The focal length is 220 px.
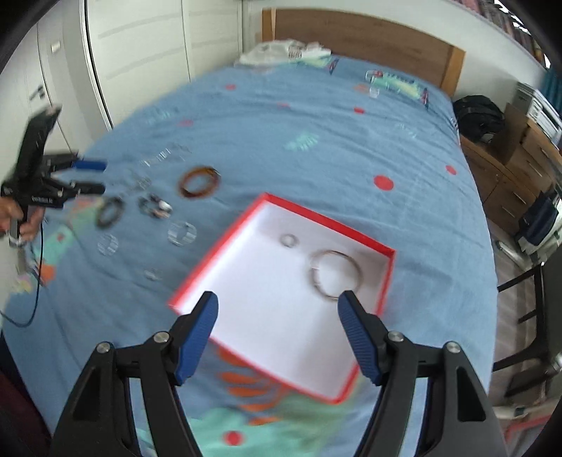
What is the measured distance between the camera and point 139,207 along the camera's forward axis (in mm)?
348

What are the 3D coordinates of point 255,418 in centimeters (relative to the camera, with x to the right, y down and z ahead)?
(-2.5, 19.8, 17.2)

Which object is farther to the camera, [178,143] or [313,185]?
[178,143]

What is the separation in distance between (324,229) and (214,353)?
0.711 feet

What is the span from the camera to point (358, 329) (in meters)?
0.082

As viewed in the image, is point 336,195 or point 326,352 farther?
point 336,195

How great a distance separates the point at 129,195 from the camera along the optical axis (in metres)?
0.370

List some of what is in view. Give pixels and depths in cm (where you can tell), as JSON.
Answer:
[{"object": "wardrobe", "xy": [140, 52]}, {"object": "red box", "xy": [371, 246], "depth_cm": 27.3}, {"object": "thin metal bangle", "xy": [335, 274]}, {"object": "small silver ring", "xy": [288, 241]}, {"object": "black bag", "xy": [479, 112]}]

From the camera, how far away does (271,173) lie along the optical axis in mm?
388

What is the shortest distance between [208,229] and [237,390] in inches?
8.83

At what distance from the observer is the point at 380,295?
0.763ft

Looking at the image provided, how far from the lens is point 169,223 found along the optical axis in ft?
1.056

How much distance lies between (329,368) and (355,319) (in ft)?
0.538

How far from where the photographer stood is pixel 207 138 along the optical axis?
18.57 inches

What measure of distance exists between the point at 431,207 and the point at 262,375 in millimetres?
416

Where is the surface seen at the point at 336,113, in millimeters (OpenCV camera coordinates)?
(181, -381, 574)

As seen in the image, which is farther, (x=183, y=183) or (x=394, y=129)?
(x=394, y=129)

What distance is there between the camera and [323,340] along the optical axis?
22.6 centimetres
